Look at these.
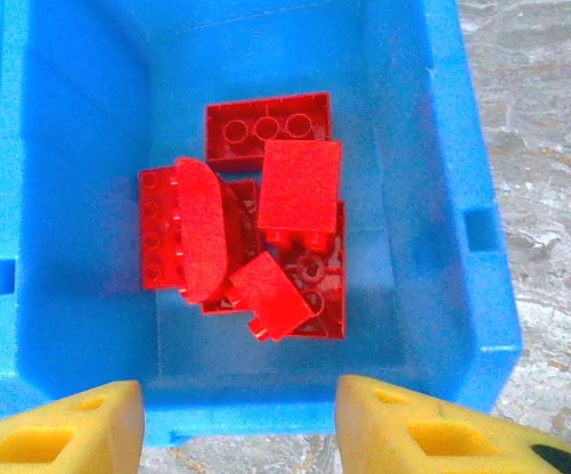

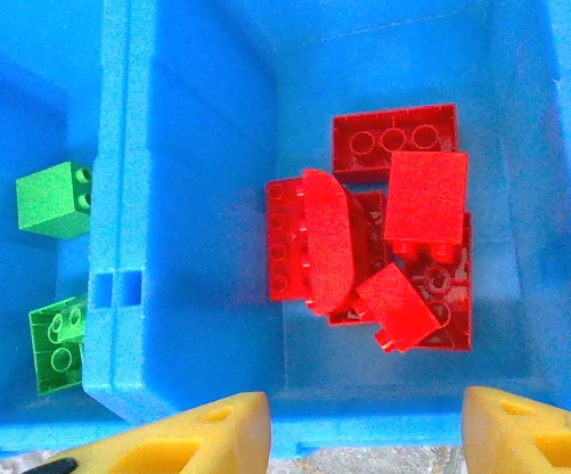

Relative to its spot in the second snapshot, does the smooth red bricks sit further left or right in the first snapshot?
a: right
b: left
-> b
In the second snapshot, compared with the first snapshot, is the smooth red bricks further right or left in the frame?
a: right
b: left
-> a
